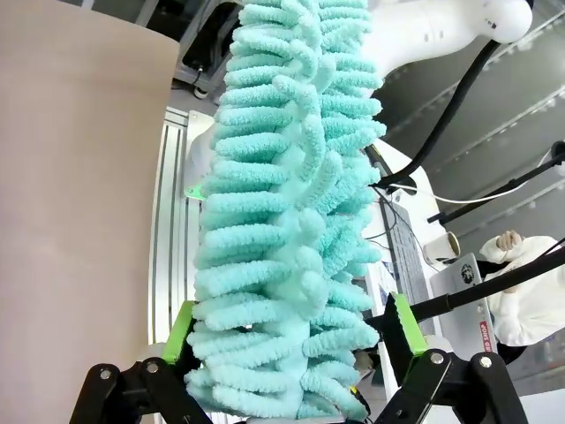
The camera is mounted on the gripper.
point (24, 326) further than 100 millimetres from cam Yes.
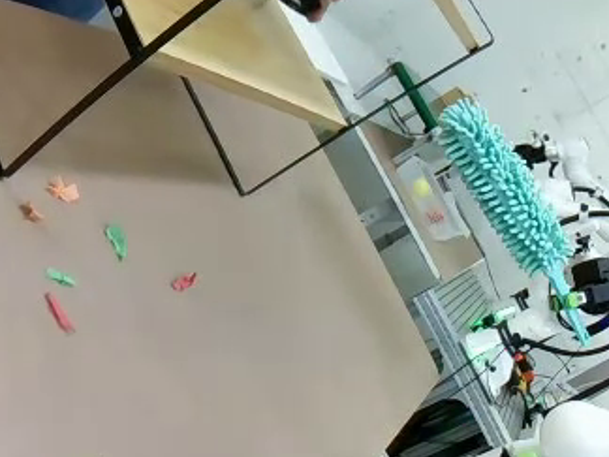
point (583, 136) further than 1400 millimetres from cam Yes.
